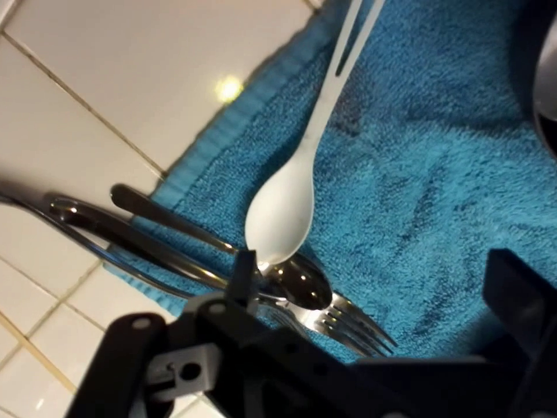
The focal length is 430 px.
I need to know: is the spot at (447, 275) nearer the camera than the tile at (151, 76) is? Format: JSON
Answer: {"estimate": false}
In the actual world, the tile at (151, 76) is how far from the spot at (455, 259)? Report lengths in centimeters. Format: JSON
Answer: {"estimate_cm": 18.5}
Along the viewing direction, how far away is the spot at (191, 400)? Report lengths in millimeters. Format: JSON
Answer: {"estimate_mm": 294}
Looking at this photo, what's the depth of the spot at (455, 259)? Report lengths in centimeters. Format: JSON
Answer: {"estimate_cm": 23.3}
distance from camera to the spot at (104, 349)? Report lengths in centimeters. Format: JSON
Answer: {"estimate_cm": 9.9}
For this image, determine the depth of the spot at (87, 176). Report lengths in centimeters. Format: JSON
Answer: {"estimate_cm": 22.9}
